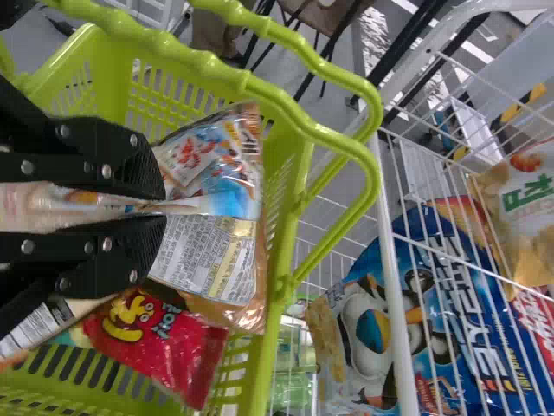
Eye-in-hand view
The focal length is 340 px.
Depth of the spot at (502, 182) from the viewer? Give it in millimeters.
417
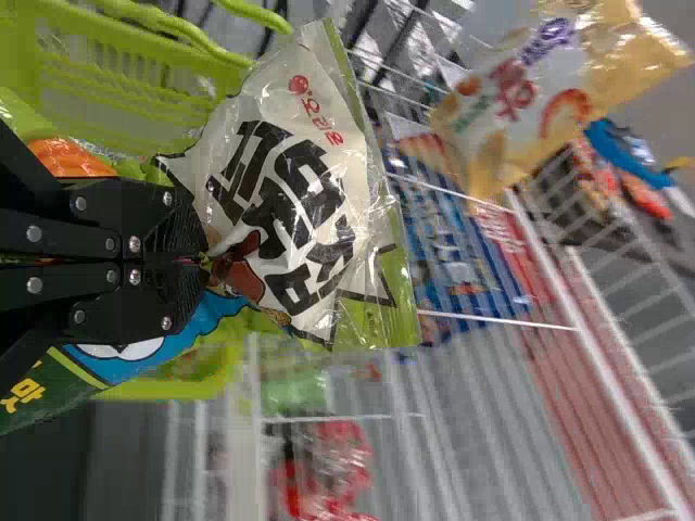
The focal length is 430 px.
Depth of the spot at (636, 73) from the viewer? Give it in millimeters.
377
